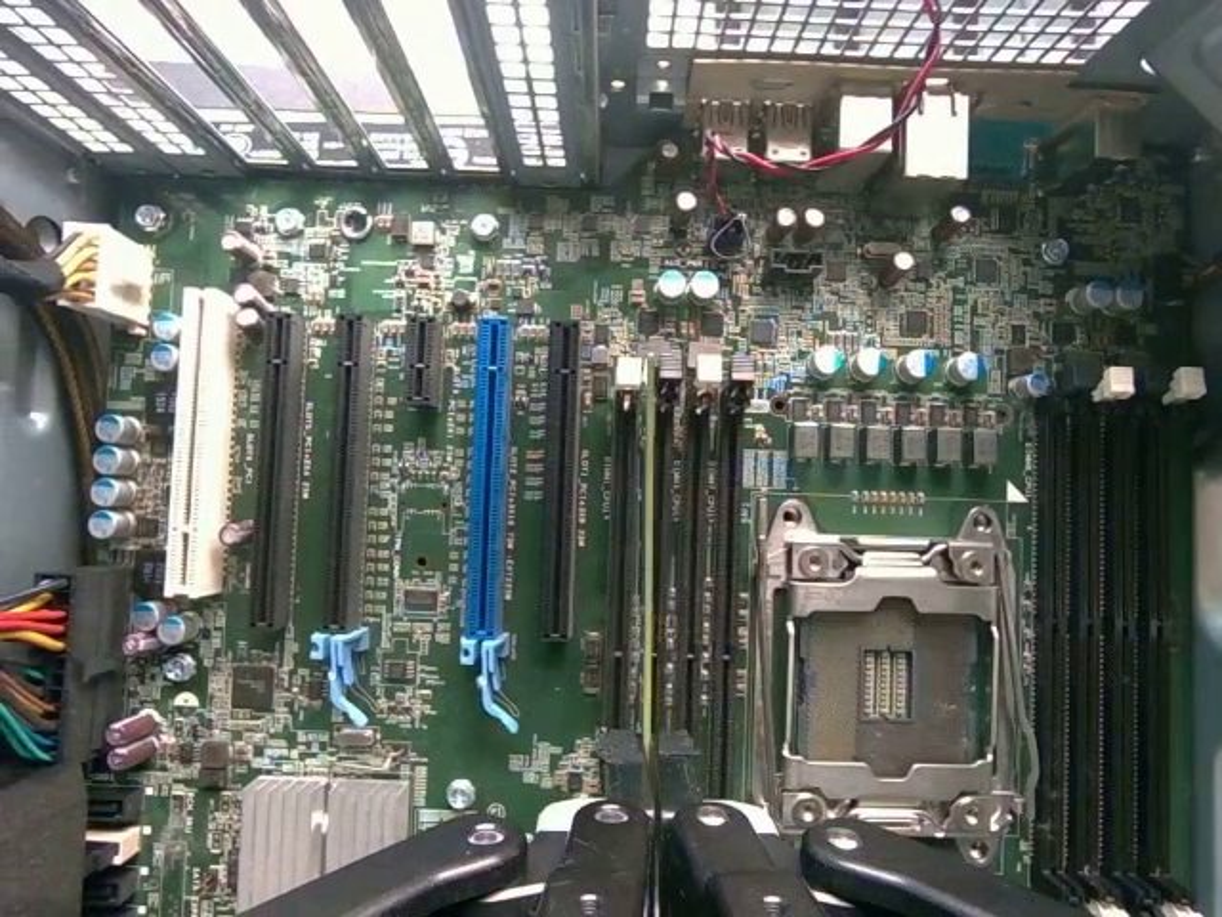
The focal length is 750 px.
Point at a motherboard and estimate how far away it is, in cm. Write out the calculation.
Position in the image: (766, 491)
Endpoints: (101, 545), (1185, 524)
Apparent size = sqrt((1185 - 101)**2 + (545 - 524)**2) = 1084 px
True size ~ 31.9 cm
Distance = focal length * true size / apparent size = 750 * 31.9 / 1084 = 22.1 cm
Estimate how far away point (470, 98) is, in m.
0.180
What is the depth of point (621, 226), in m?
0.225
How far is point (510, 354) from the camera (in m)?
0.220
